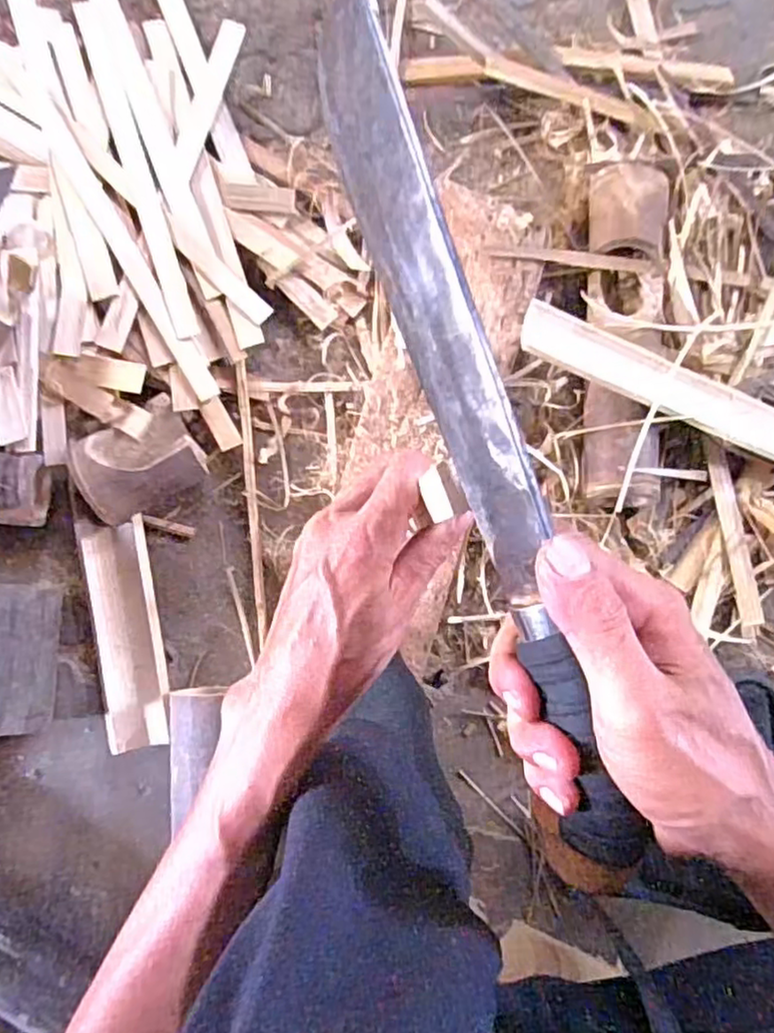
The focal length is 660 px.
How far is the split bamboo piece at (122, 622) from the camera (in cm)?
60.2
